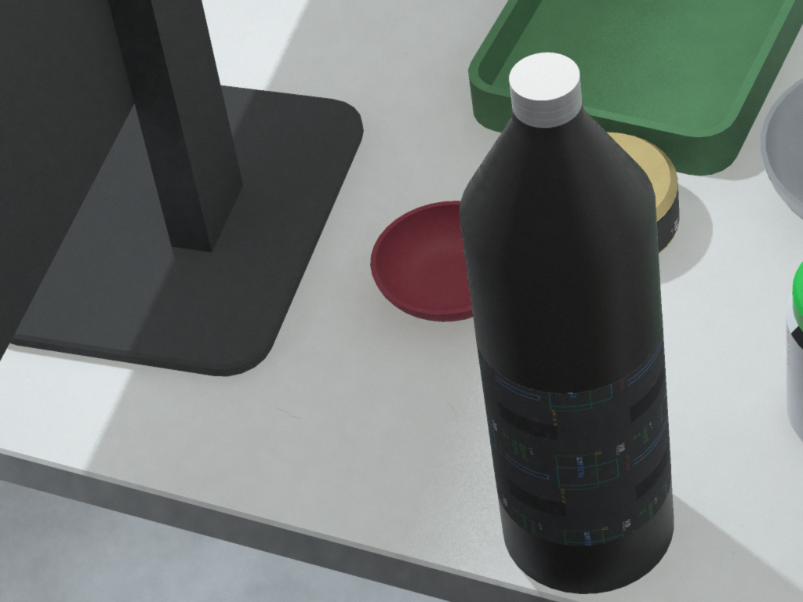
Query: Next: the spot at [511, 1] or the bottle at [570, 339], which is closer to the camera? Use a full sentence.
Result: Comparing the spot at [511, 1] and the bottle at [570, 339], the smaller distance from the camera belongs to the bottle at [570, 339].
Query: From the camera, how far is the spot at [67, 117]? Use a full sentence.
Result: The image puts the spot at [67, 117] at a depth of 1.31 metres.
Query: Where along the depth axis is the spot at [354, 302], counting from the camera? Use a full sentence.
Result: From the viewpoint of this photo, the spot at [354, 302] is 1.44 metres away.
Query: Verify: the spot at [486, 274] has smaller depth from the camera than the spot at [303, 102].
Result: Yes
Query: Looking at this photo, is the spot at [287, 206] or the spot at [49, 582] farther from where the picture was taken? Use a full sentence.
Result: Between the spot at [287, 206] and the spot at [49, 582], the one lying at greater depth is the spot at [49, 582].
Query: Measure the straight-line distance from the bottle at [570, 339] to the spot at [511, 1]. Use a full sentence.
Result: The distance of the bottle at [570, 339] from the spot at [511, 1] is about 0.45 metres.
